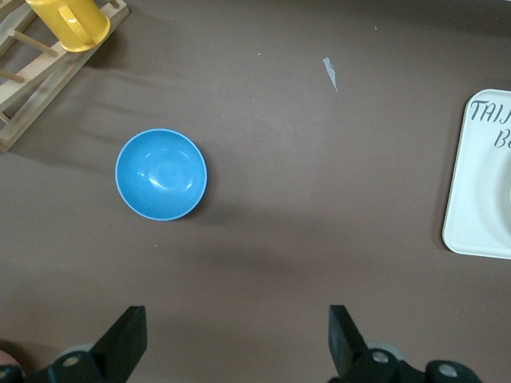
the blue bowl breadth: 13.2 cm
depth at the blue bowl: 48.9 cm
